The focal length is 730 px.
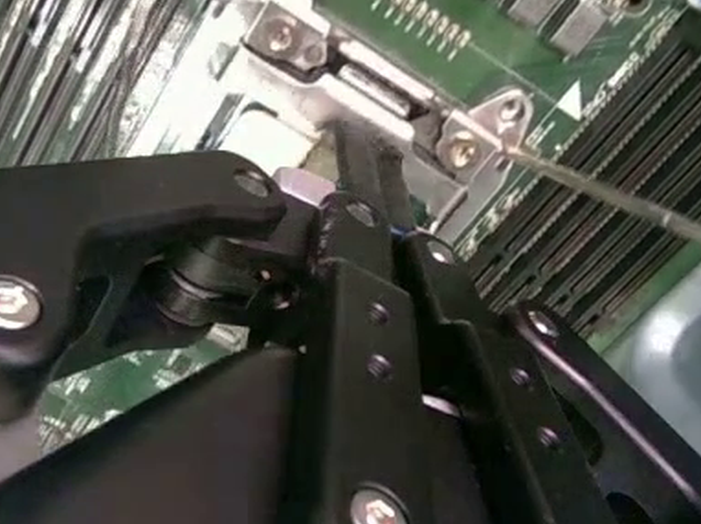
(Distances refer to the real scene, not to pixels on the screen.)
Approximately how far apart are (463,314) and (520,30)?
70 mm

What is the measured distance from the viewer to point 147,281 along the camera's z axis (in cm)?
10.7

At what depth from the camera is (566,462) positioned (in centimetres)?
8.6

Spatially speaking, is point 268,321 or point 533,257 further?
point 533,257

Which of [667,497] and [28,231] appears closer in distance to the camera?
[28,231]

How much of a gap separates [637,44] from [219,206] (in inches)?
4.00

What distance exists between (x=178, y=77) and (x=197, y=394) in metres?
0.10

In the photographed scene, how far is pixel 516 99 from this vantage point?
160 mm

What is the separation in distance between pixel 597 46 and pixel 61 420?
174 mm

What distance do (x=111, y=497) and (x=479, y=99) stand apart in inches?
4.83

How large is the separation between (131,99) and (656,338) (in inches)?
5.52

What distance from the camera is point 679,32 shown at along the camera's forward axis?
149 mm

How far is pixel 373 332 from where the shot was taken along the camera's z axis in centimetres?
9.0

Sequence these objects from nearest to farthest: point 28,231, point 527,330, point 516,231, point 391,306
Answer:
point 28,231 → point 391,306 → point 527,330 → point 516,231

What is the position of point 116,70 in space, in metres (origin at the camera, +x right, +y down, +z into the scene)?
(-0.051, -0.042, 0.152)

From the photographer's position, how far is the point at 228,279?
0.11 m

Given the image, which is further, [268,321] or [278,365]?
[268,321]

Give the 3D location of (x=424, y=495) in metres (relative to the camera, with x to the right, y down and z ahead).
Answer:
(0.007, 0.022, 0.071)

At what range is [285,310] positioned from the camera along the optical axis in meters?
0.11

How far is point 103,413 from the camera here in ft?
0.68

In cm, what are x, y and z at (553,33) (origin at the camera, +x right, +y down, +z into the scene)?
(4.1, -4.7, 14.7)

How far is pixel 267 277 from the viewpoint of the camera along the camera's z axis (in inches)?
4.46

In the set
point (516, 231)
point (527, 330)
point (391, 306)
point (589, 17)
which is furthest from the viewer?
point (516, 231)
